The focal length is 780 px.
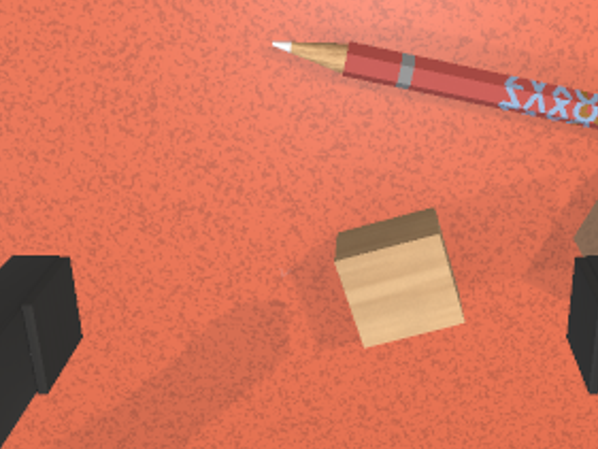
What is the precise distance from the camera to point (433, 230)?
23.5cm

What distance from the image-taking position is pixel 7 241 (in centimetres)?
26.9

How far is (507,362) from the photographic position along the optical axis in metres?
0.272

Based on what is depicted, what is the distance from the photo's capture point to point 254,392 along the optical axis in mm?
286

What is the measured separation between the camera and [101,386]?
290mm

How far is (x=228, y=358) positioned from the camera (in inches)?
11.06

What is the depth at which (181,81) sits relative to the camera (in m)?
0.240

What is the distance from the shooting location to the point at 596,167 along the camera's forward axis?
239 mm
